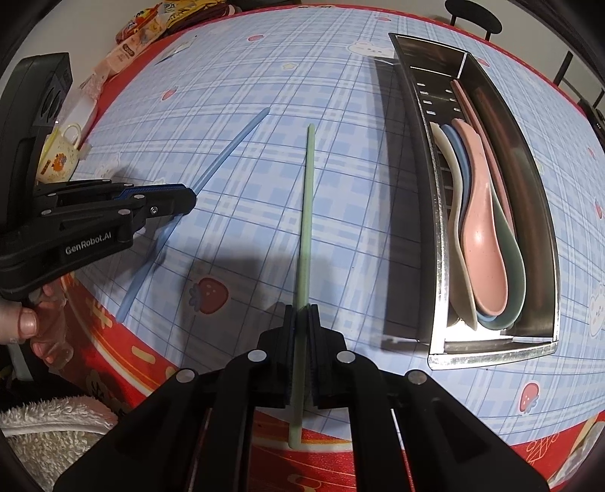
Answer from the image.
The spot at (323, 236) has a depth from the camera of fourteen centimetres.
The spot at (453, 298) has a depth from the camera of ten centimetres.
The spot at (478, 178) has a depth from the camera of eleven centimetres.
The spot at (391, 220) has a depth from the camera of fourteen centimetres.
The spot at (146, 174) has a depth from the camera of nineteen centimetres.
